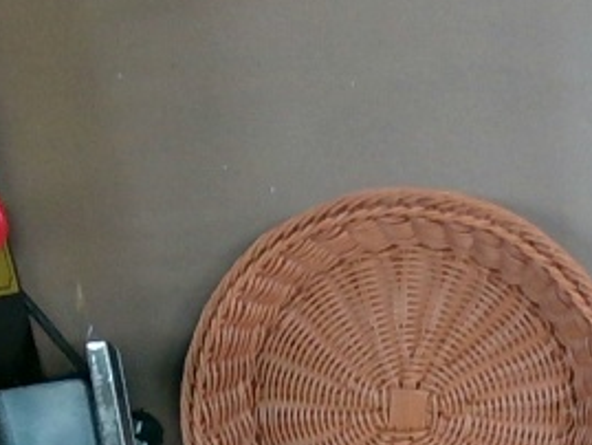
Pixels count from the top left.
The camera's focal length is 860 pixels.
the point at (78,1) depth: 620 mm.
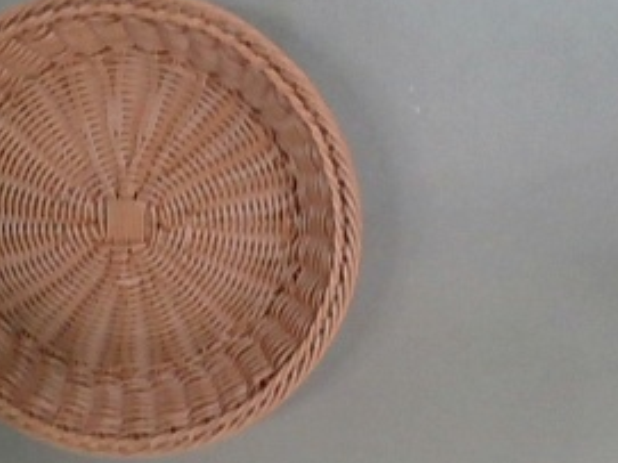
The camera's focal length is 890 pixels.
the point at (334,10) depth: 562 mm.
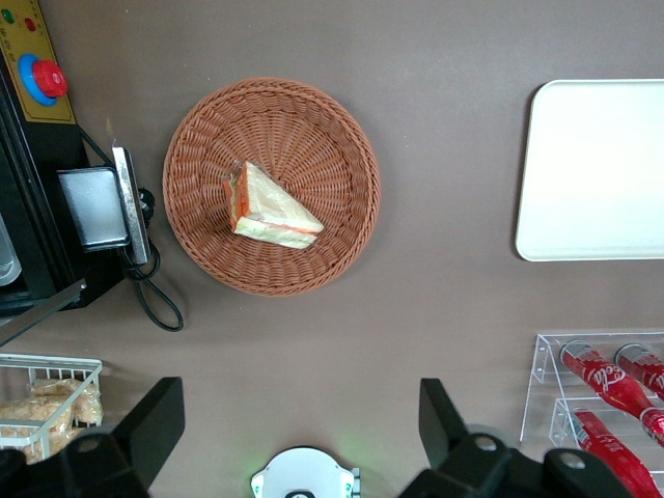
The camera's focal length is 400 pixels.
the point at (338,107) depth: 509 mm.
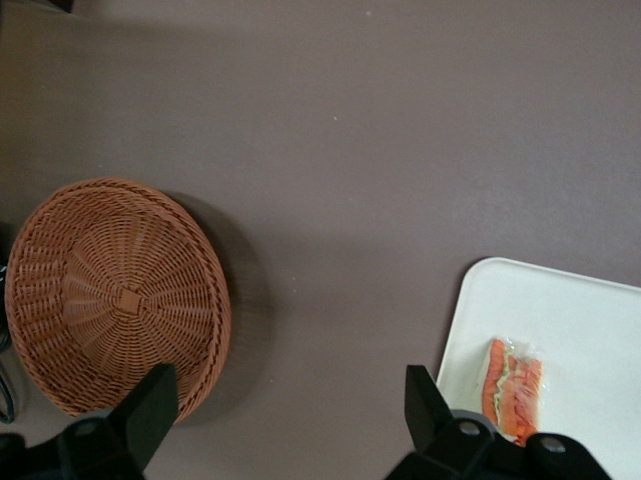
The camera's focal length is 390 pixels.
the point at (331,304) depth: 438 mm.
